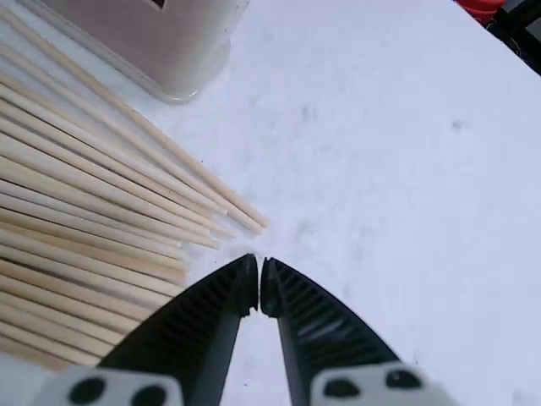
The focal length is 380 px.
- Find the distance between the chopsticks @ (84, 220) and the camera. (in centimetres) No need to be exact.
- 19 cm.
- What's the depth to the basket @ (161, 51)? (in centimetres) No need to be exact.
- 20 cm.
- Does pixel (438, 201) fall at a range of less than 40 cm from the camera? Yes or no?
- Yes.
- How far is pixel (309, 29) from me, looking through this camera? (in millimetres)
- 296 mm.
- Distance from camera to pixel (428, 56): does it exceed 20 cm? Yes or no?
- Yes.
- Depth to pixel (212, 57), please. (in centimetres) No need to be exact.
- 22 cm.
